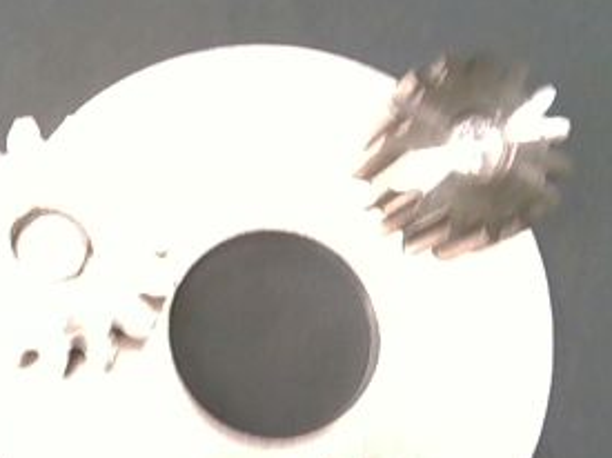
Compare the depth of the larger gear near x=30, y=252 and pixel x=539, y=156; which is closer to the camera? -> the larger gear near x=30, y=252
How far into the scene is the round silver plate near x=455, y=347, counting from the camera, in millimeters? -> 217 millimeters
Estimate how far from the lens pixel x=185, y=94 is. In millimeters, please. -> 214 millimeters
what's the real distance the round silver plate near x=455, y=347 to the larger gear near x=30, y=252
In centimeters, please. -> 10.6 centimeters
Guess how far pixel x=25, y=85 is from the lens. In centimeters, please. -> 20.9 centimeters
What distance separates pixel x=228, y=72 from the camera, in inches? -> 8.6 inches
